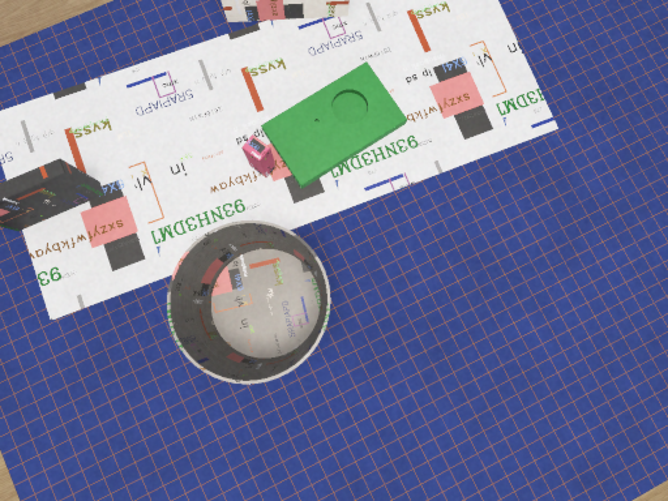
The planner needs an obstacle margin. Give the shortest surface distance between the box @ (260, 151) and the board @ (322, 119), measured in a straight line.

0.3 inches

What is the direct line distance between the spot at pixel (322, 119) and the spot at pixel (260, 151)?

3.4 inches

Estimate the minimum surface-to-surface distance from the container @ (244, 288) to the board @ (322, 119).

2.5 inches

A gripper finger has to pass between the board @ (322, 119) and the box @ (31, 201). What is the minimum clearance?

6.7 inches

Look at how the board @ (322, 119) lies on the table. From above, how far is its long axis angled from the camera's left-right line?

33 degrees

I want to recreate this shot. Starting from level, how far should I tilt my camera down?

82 degrees

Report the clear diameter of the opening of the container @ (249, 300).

4.6 inches

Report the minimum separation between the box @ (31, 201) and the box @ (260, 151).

5.8 inches

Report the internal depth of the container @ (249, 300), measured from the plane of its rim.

4.1 inches

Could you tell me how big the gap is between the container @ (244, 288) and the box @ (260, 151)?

2.6 inches

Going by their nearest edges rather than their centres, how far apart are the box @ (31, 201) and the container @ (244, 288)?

5.3 inches

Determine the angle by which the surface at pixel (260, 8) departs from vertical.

0 degrees

